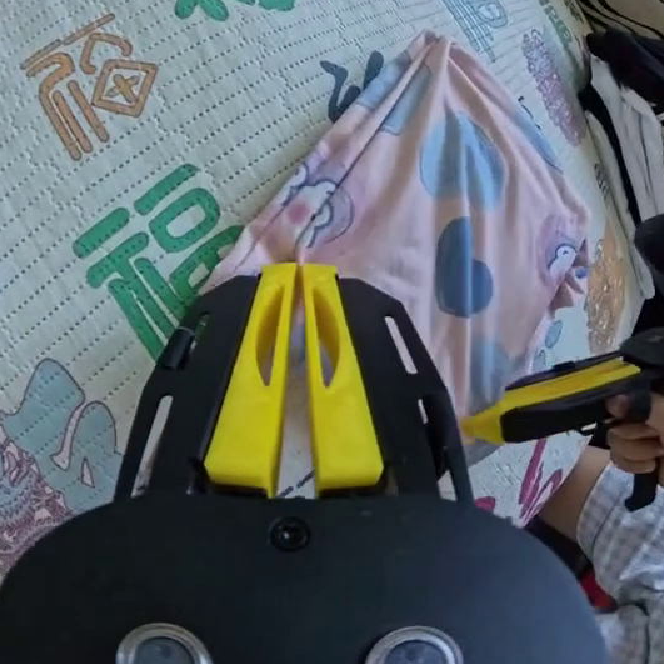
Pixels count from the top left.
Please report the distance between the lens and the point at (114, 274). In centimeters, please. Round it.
Roughly 18 cm from the viewpoint.

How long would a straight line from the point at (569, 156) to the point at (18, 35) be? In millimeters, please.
It's about 643 mm.

